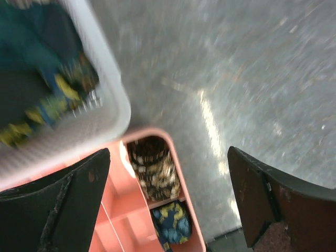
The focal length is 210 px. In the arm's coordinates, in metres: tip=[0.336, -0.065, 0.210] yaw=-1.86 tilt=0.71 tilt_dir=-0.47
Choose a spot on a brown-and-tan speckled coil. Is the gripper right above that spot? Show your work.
Brown-and-tan speckled coil: pixel (155, 171)
Spot straight below the gripper: (151, 115)
Gap right in the image ≈ -0.001 m
Gap up in the image ≈ -0.063 m
Image right, in the arm's axes = (cos(yaw), sin(yaw)) = (cos(-1.86), sin(-1.86)) = (-0.285, -0.958)
Image up, in the arm's axes = (-sin(yaw), cos(yaw)) = (0.958, -0.285)
Move = gap right × image right + gap up × image up = -0.001 × (-0.285, -0.958) + (-0.063) × (0.958, -0.285) = (-0.060, 0.019) m
New position = tip + move = (0.336, -0.065) + (-0.060, 0.019) = (0.276, -0.046) m
Length of the move = √((-0.060)² + 0.019²) = 0.063 m
Lined up (within 0.02 m)? 0.063 ≥ 0.02, so no
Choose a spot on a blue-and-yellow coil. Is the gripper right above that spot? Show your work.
Blue-and-yellow coil: pixel (172, 224)
Spot straight below the gripper: (151, 115)
Gap right in the image ≈ 0.023 m
Gap up in the image ≈ -0.160 m
Image right, in the arm's axes = (cos(yaw), sin(yaw)) = (cos(-1.86), sin(-1.86)) = (-0.285, -0.958)
Image up, in the arm's axes = (-sin(yaw), cos(yaw)) = (0.958, -0.285)
Move = gap right × image right + gap up × image up = 0.023 × (-0.285, -0.958) + (-0.160) × (0.958, -0.285) = (-0.160, 0.024) m
New position = tip + move = (0.336, -0.065) + (-0.160, 0.024) = (0.176, -0.041) m
Length of the move = √((-0.160)² + 0.024²) = 0.162 m
Lined up (within 0.02 m)? 0.162 ≥ 0.02, so no
